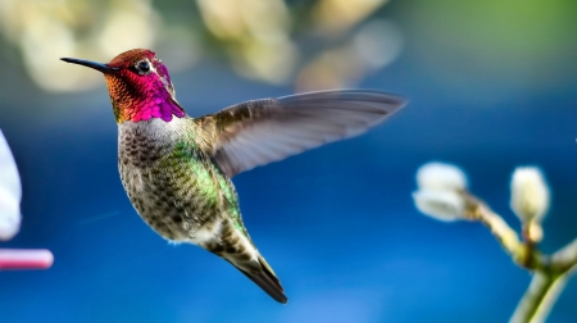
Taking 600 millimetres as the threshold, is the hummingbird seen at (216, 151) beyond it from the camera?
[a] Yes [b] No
b
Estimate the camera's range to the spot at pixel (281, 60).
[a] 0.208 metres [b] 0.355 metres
b
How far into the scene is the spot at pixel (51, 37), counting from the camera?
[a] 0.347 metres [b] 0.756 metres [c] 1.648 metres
a
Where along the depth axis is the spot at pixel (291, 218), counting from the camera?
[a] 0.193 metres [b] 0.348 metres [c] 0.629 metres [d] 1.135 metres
b
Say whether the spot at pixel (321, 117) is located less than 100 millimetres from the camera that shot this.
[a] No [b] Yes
a
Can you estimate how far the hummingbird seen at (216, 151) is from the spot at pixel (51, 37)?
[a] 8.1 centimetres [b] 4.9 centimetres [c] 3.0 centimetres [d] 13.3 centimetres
a
